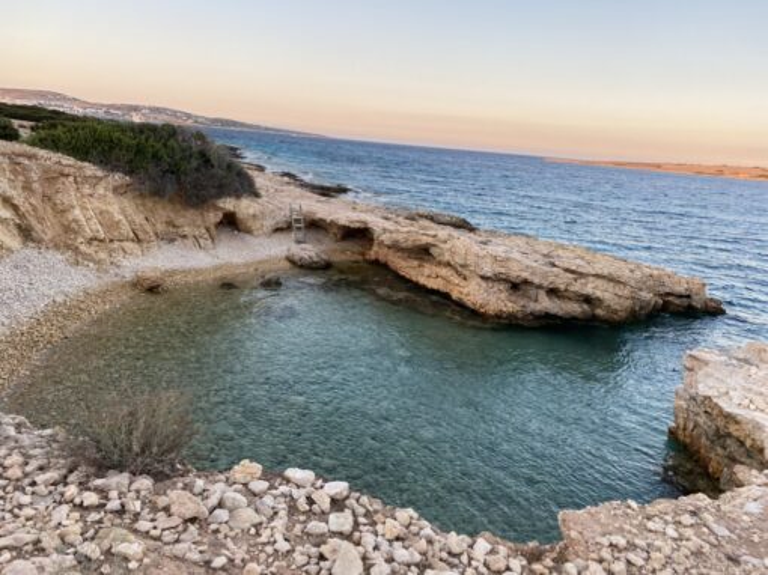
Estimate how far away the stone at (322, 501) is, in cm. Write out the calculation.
Endpoints: (313, 491), (330, 511)
Physical size ≈ 35.0 cm
Apparent size = √((330 - 313)² + (511 - 491)²) = 26 px
Focal length ≈ 490 px
Depth = focal length × physical size / apparent size = 490 × 35.0 / 26 = 659.6 cm
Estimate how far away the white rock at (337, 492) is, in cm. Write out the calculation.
Endpoints: (322, 490), (350, 490)
Physical size ≈ 38.0 cm
Apparent size = 350 - 322 = 28 px
Depth = focal length × physical size / apparent size = 490 × 38.0 / 28 = 665.0 cm
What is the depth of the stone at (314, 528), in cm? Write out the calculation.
Endpoints: (304, 528), (328, 528)
Physical size ≈ 29.7 cm
Apparent size = 328 - 304 = 24 px
Depth = focal length × physical size / apparent size = 490 × 29.7 / 24 = 606.4 cm
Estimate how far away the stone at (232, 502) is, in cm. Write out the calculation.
Endpoints: (220, 501), (247, 501)
Physical size ≈ 34.8 cm
Apparent size = 247 - 220 = 27 px
Depth = focal length × physical size / apparent size = 490 × 34.8 / 27 = 631.6 cm
